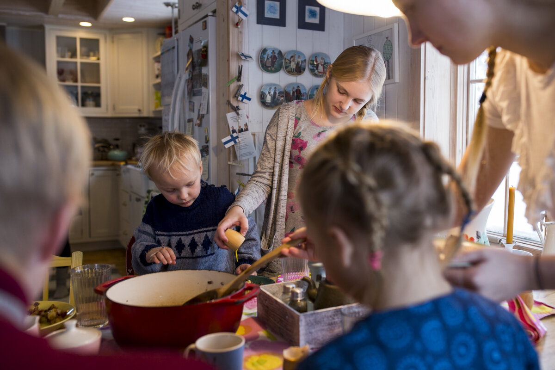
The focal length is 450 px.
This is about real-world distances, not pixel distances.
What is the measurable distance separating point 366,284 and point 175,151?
1.15 metres

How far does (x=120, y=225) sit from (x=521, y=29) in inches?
195

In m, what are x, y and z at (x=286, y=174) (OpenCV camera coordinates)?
(0.04, -0.05, 1.99)

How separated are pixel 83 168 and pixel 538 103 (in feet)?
2.58

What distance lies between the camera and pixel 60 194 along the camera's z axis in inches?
19.8

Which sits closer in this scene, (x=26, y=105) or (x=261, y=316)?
(x=26, y=105)

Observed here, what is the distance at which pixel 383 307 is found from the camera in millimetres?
649

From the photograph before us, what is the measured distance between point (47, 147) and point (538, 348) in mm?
1066

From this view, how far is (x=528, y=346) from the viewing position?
0.69 meters

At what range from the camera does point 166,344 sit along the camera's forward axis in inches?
34.7

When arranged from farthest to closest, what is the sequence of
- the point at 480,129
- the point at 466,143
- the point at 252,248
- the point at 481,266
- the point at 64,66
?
the point at 64,66 → the point at 466,143 → the point at 252,248 → the point at 480,129 → the point at 481,266

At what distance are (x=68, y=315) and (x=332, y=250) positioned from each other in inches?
29.5

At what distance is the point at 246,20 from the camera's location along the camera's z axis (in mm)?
2701

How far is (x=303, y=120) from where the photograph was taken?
2008mm

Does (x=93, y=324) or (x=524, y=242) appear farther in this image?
(x=524, y=242)

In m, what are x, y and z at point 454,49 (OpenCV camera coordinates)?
(0.33, -0.25, 0.85)

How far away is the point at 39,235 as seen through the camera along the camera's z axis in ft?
1.63

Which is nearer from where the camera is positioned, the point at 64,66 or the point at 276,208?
the point at 276,208

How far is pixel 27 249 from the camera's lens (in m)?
0.49

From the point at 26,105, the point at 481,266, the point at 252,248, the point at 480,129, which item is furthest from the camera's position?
the point at 252,248

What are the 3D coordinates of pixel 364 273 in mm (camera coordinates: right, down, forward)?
(127, 128, 663)

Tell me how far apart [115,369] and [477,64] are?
2234 millimetres

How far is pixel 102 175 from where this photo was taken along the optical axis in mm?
5102
